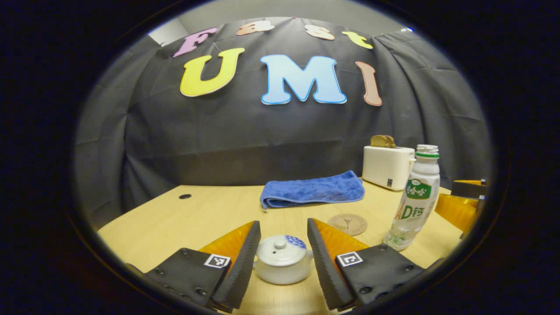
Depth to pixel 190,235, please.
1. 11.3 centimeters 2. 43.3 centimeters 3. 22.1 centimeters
3.
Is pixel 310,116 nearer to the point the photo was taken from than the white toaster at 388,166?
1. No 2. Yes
1.
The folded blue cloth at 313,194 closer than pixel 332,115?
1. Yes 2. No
1.
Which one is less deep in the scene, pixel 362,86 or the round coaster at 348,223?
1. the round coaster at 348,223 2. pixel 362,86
1.
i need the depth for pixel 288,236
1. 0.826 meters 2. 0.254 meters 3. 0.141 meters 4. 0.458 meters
3.
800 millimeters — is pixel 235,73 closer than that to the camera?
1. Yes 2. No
1.
